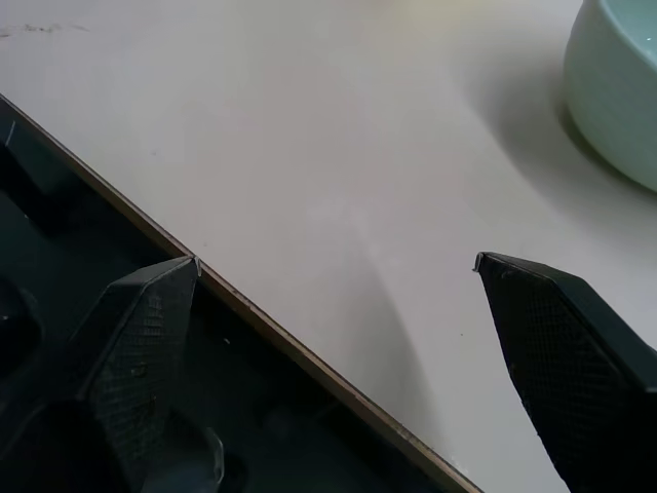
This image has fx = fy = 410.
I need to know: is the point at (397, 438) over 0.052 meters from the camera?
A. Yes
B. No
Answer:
A
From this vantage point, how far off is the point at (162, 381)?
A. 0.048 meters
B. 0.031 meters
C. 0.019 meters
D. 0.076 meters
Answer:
D
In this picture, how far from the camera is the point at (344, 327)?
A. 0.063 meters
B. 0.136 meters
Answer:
B
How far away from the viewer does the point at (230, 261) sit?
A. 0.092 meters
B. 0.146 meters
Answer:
B
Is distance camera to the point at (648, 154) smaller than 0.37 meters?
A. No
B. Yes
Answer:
B
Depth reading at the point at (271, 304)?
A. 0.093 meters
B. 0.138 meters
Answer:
B
